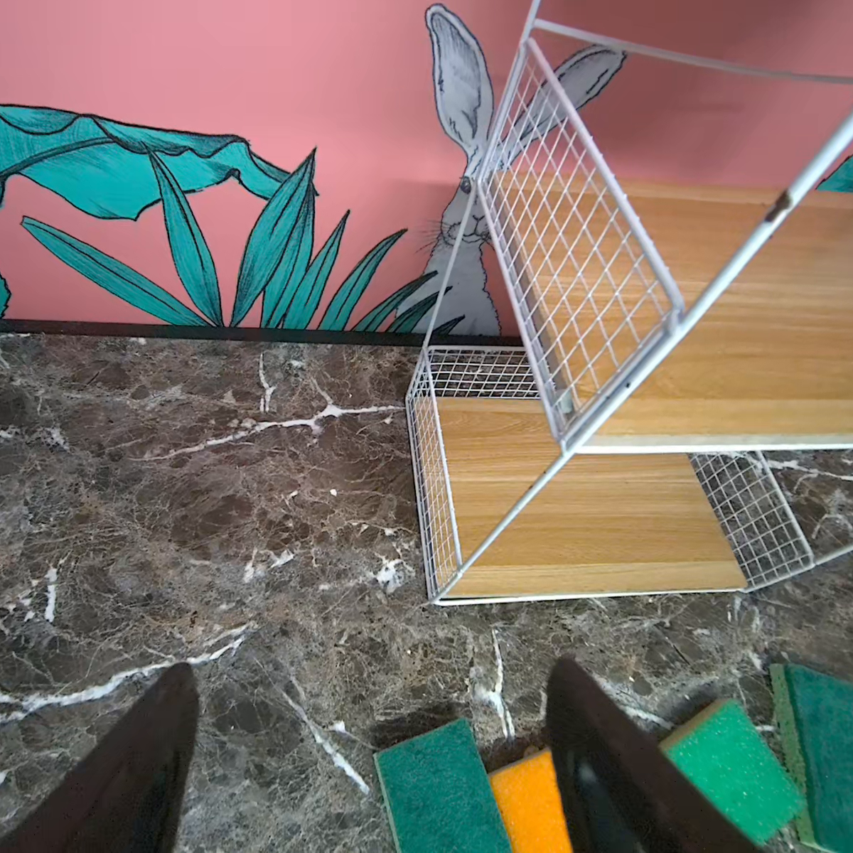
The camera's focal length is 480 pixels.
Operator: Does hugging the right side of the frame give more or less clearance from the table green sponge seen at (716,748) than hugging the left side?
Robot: less
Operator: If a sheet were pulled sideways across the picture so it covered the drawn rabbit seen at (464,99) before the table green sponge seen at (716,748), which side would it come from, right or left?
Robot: left
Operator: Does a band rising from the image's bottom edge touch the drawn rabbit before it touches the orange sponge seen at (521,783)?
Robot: no
